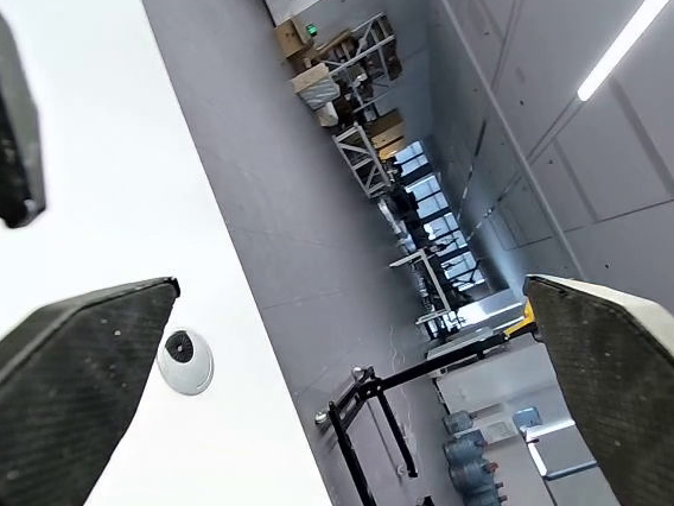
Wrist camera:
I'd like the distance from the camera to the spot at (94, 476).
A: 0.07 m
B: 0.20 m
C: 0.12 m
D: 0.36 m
A
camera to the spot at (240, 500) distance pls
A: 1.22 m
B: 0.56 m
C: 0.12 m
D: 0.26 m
D
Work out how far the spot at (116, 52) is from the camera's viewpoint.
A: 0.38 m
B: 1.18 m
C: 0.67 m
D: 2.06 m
A
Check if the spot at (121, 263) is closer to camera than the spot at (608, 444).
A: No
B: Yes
A
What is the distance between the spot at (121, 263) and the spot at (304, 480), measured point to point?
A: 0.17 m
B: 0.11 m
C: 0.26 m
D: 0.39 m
C
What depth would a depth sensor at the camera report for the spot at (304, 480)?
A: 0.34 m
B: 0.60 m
A
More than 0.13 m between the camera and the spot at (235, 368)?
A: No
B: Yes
B
